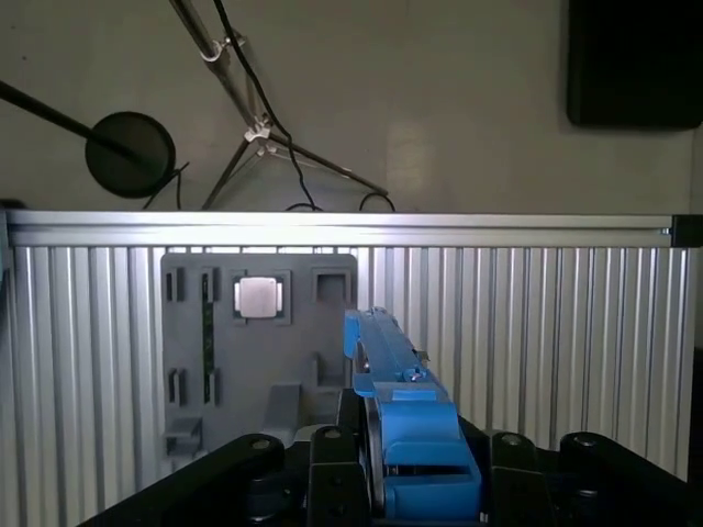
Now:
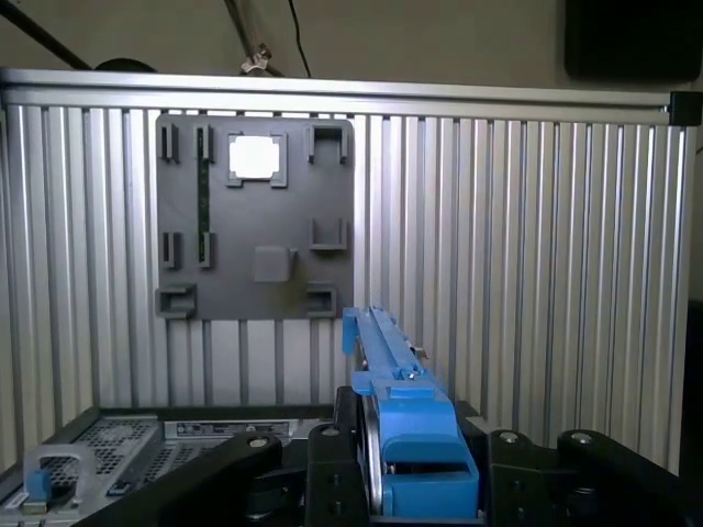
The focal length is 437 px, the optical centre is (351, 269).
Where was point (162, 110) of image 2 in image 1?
[166, 247]
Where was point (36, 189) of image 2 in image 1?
[44, 329]
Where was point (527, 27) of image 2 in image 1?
[529, 75]
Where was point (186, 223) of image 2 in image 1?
[191, 360]
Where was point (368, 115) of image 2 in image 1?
[371, 247]
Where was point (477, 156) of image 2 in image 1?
[479, 281]
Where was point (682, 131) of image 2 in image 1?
[684, 252]
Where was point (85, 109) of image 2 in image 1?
[91, 247]
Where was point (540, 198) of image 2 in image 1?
[543, 320]
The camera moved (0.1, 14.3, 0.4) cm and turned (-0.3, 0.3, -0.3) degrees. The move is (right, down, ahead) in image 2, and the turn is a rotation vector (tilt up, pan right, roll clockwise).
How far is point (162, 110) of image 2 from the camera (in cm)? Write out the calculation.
In image 1: (166, 247)
Lens distortion: small
With the camera's turn undone = (166, 247) rotated by (0.3, -0.3, 0.3) degrees = (163, 244)
Shift in y = 244 - 110 = 134 px
Pixels from centre = 244 - 269 = -25 px
Depth = (focal length × move down - pixels from centre × move ahead) / shift = (437 × 14.3 - (-25) × 0.4) / 134 = (6249.1 - (-10)) / 134 = 6259.1 / 134 = 46.7 cm
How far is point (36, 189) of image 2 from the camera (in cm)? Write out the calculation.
In image 1: (44, 329)
Lens distortion: small
With the camera's turn undone = (44, 329) rotated by (0.3, -0.3, 0.3) degrees = (40, 325)
Shift in y = 325 - 189 = 136 px
Pixels from centre = 325 - 269 = 56 px
Depth = (focal length × move down - pixels from centre × move ahead) / shift = (437 × 14.3 - 56 × 0.4) / 136 = (6249.1 - 22.4) / 136 = 6226.7 / 136 = 45.8 cm
